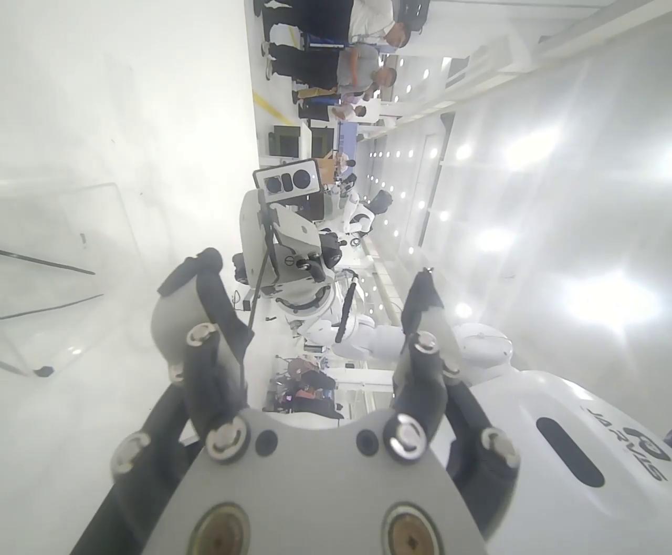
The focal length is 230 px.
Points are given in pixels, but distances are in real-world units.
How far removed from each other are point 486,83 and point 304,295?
19.385 feet

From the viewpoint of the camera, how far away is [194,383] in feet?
0.229

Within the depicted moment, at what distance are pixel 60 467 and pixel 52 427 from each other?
0.035m

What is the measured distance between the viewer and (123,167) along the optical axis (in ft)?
0.711

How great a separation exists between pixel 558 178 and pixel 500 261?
1474 millimetres

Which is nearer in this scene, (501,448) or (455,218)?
(501,448)

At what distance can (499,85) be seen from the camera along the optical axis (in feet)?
13.693

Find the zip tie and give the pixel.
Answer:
(258, 289)

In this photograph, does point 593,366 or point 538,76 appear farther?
point 538,76

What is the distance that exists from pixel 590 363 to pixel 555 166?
114.39 inches

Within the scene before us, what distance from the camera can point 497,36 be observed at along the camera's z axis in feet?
11.374

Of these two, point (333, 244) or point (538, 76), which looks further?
point (538, 76)

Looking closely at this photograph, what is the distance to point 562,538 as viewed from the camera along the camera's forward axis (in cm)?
22.7

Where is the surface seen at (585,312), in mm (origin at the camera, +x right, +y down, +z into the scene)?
(3719, 530, 3328)

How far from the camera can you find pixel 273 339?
12.509 feet

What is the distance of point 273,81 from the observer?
2854 millimetres

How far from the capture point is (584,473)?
0.250 m

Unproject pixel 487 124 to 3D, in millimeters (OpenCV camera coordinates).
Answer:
(3079, -2816, 4382)
